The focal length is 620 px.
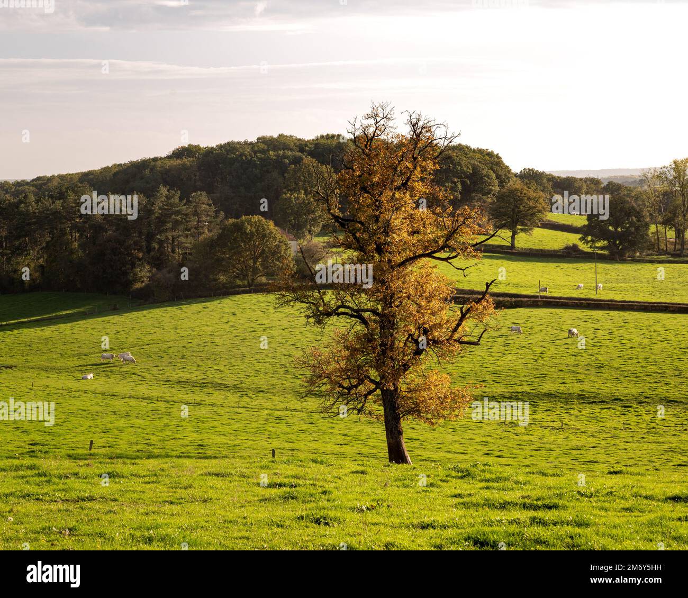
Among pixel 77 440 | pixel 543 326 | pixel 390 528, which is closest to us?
pixel 390 528

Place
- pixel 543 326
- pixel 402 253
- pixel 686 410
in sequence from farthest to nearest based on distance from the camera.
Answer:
pixel 543 326
pixel 686 410
pixel 402 253

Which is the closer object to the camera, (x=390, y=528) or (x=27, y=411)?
(x=390, y=528)

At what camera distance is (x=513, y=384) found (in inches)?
1827

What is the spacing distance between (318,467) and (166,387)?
30027 mm

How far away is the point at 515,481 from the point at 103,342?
5479 centimetres

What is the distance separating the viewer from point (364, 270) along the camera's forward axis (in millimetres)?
23578

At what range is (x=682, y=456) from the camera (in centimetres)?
2945

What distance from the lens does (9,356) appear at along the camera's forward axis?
61031mm

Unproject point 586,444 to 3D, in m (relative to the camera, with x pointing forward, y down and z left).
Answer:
(32.34, 7.59, -12.61)

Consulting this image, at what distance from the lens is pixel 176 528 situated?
44.5ft

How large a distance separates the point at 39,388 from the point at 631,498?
145 ft

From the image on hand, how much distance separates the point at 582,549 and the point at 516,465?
14.6 meters

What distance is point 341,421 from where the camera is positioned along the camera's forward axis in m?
39.6

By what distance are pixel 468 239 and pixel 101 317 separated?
63.7 metres

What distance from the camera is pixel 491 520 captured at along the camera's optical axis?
13.8 meters

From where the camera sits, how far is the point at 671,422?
3644 cm

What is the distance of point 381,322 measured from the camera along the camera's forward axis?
2409cm

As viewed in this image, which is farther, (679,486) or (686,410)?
(686,410)

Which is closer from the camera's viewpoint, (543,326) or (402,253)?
(402,253)

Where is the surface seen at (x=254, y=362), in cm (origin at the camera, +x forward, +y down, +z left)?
(5638, 579, 809)

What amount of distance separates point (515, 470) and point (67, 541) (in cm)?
1540
